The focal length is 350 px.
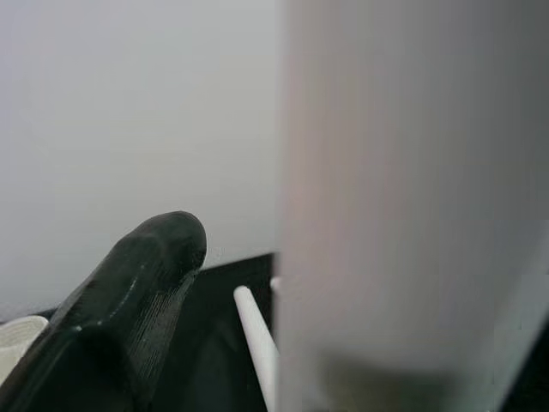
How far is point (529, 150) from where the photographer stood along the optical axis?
0.102 metres

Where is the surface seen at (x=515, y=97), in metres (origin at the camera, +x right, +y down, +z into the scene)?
(0.068, -0.031, 0.100)

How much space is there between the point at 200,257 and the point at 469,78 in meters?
0.091

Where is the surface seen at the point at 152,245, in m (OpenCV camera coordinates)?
(-0.027, 0.009, 0.073)

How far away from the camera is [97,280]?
6.4 cm

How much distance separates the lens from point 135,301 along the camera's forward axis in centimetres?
6.2

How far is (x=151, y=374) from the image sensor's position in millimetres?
66

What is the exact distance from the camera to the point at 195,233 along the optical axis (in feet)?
0.298

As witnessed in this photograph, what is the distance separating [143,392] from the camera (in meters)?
0.064

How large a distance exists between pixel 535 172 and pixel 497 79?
30mm

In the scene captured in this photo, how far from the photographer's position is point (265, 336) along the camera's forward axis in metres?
0.475

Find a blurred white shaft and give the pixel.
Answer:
(403,197)

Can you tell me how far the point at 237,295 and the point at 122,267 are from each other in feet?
1.785

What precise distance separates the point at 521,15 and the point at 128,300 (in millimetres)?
127

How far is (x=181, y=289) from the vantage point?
7.8 centimetres
